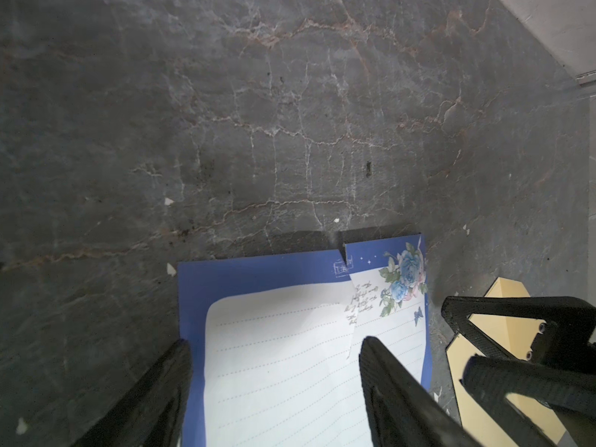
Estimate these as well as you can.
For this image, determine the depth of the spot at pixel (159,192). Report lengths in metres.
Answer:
It's about 0.089 metres away.
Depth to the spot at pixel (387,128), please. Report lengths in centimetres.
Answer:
Somewhere near 16.5 centimetres.
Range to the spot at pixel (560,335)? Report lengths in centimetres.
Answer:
Depth: 17.4 centimetres.
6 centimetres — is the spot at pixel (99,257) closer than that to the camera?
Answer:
no
